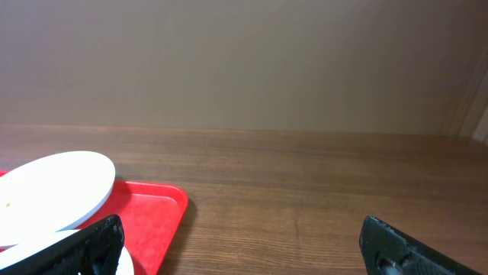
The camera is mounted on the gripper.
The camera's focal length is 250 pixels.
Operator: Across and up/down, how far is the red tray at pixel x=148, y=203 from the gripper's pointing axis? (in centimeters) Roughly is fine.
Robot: 14 centimeters to the left, 18 centimeters down
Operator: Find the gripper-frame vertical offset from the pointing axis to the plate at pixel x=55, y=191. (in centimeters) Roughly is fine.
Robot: 17 centimeters down
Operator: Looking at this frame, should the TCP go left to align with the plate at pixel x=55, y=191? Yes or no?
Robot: yes
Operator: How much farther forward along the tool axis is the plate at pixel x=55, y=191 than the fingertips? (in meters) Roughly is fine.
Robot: 0.24 meters
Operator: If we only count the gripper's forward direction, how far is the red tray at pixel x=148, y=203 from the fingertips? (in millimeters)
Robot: 225 millimeters
